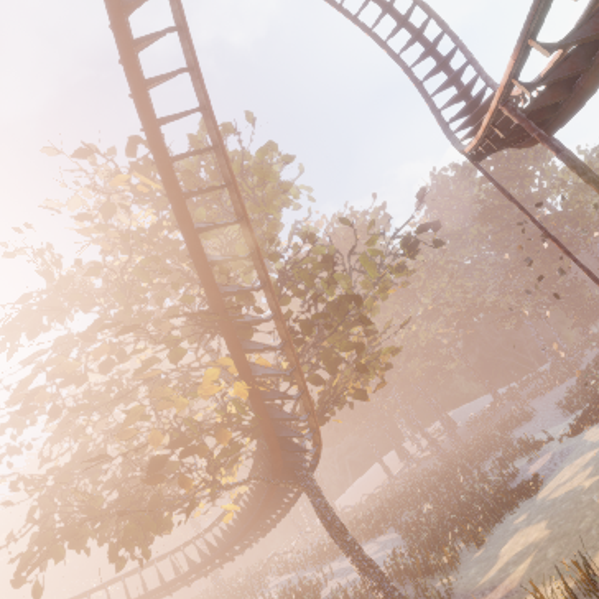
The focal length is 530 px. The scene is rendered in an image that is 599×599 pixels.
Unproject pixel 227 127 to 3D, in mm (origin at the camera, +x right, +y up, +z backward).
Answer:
(-2335, 5701, -16677)

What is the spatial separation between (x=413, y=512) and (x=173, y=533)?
140 feet

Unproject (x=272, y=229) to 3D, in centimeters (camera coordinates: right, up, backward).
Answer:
(-104, 285, -2032)

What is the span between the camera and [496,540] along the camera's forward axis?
81.6ft

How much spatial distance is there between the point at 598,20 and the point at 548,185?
228 ft

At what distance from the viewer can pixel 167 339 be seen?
1441 centimetres

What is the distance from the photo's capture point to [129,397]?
672 inches

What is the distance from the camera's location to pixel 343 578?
3319 cm

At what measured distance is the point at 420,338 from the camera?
63.2 metres

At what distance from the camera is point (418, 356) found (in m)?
62.9

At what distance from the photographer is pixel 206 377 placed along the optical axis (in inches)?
561

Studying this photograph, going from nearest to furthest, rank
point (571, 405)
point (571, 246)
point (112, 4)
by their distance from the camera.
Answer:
1. point (112, 4)
2. point (571, 405)
3. point (571, 246)

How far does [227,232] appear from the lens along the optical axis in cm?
2076

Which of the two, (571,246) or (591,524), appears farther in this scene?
(571,246)

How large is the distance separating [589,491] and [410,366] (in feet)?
131

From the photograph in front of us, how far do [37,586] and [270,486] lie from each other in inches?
304

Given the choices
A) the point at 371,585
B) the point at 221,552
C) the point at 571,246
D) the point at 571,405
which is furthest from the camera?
the point at 571,246

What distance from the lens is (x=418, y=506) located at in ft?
132

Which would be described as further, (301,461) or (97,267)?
(301,461)

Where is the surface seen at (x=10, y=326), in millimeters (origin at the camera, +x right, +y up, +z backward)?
(-8943, -679, -17048)

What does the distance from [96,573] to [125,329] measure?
7707cm

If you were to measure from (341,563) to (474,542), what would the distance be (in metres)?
14.7
